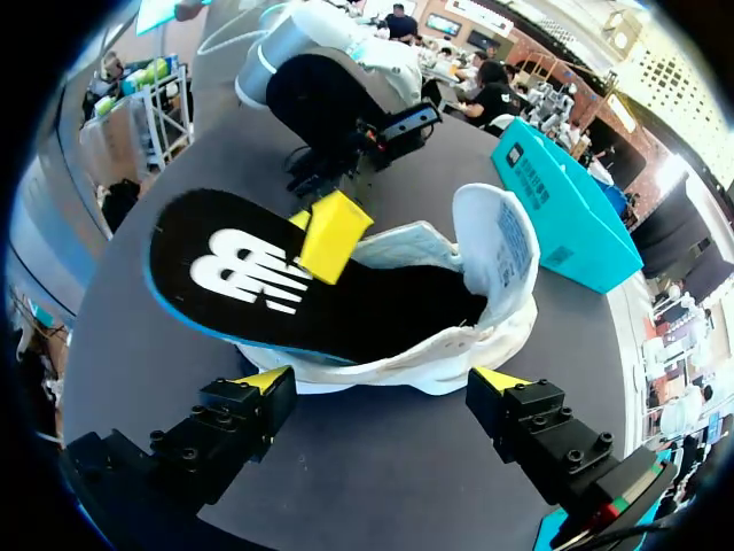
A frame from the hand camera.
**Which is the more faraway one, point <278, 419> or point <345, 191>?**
point <345, 191>

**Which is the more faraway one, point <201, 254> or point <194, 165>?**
point <194, 165>

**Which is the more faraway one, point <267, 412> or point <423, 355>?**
point <423, 355>

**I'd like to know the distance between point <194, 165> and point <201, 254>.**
35.5 centimetres

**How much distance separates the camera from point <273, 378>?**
8.8 centimetres

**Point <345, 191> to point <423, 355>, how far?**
8.9 centimetres

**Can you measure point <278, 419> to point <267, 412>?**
1.2 centimetres

